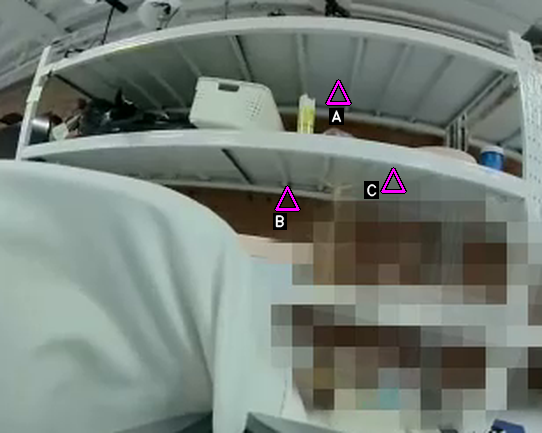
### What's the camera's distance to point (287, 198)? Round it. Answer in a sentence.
The camera is 138 cm from point (287, 198).

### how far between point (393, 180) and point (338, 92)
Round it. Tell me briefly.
About 54 cm.

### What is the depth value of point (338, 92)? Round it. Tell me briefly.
Maybe 119 cm.

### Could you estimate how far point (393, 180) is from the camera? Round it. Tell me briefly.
87 cm or so.

